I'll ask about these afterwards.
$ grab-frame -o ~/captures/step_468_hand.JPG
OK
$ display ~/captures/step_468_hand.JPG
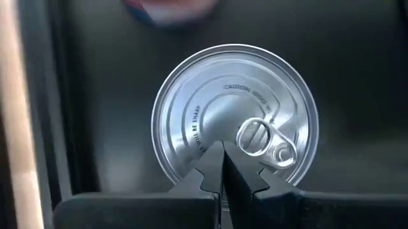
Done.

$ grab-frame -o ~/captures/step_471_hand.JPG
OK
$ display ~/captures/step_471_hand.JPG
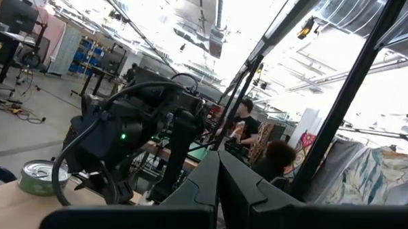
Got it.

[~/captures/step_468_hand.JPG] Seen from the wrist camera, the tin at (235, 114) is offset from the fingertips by 7 mm right.
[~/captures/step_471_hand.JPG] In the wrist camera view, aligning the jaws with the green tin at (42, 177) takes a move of 307 mm left and 180 mm down.
